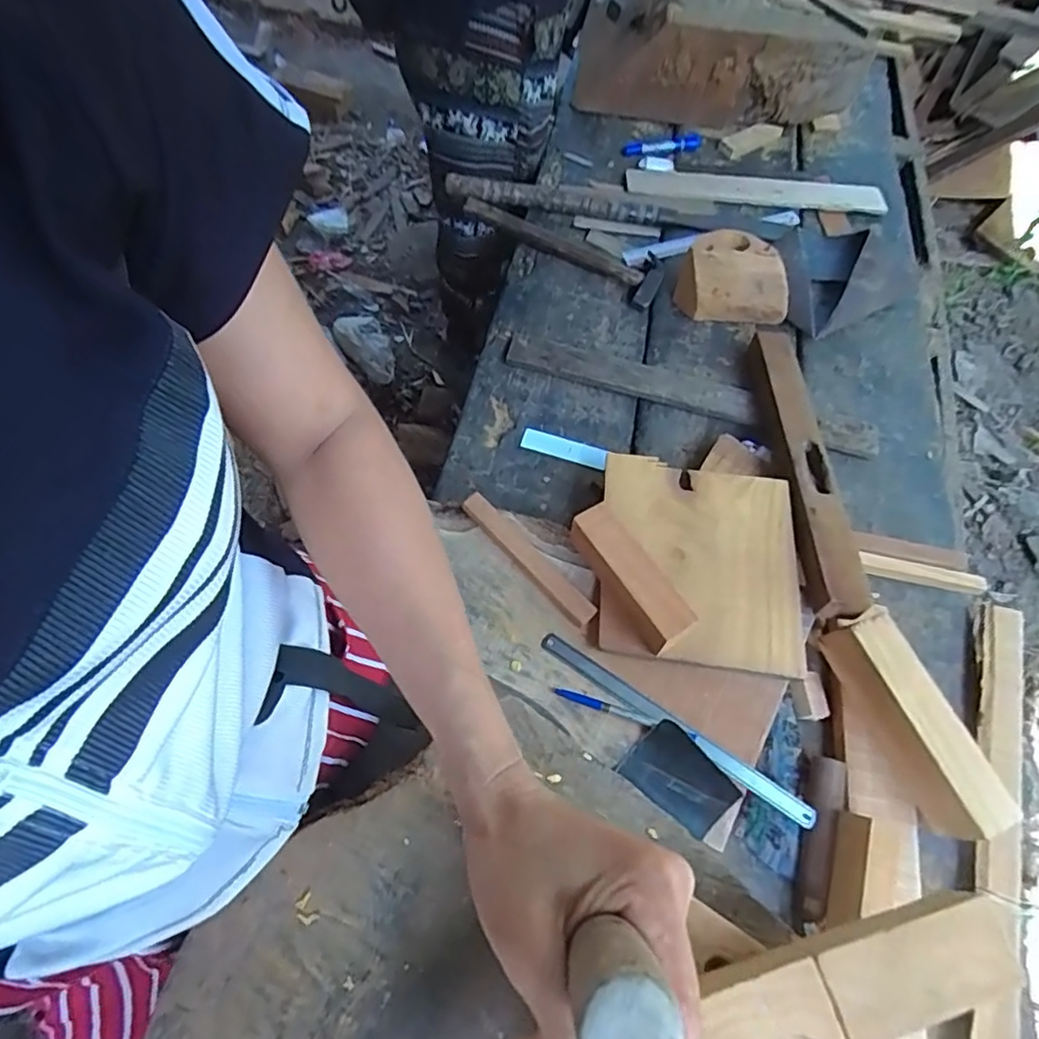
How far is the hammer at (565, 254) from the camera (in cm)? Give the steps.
Opposite edges: (468, 197), (651, 299)
True size across the view ≈ 32.3 cm
Size in the image = √((651 - 468)² + (299 - 197)²) = 210 px
Focal length ≈ 620 px
Distance = focal length · true size / size in the image = 620 · 32.3 / 210 = 95.4 cm
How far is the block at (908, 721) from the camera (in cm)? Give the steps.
Opposite edges: (838, 620), (987, 840)
True size across the view ≈ 26.5 cm
Size in the image = √((987 - 838)² + (840 - 620)²) = 266 px
Distance = focal length · true size / size in the image = 620 · 26.5 / 266 = 61.8 cm
